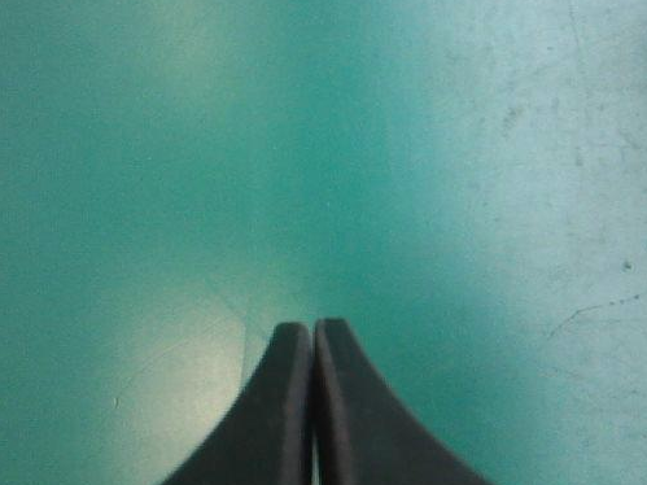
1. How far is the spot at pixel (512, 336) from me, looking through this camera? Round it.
28 centimeters.
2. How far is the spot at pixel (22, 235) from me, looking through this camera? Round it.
31 centimeters.
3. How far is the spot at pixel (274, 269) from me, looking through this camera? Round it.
30 centimeters.
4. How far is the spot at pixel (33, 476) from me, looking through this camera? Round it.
30 centimeters.
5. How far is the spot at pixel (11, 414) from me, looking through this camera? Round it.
31 centimeters.
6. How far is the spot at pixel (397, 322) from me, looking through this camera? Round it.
29 centimeters.
